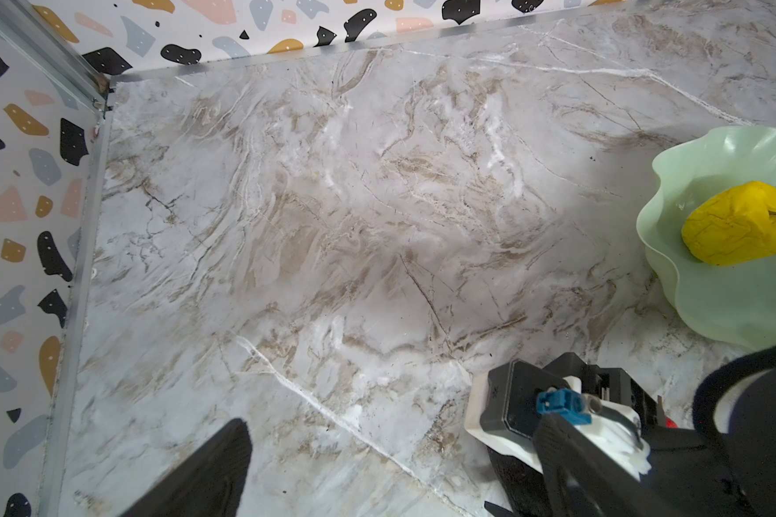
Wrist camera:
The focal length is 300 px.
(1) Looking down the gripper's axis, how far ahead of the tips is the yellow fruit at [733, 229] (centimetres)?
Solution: About 18.5cm.
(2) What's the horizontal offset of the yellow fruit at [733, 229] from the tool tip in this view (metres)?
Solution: Best guess: 0.307m to the right.
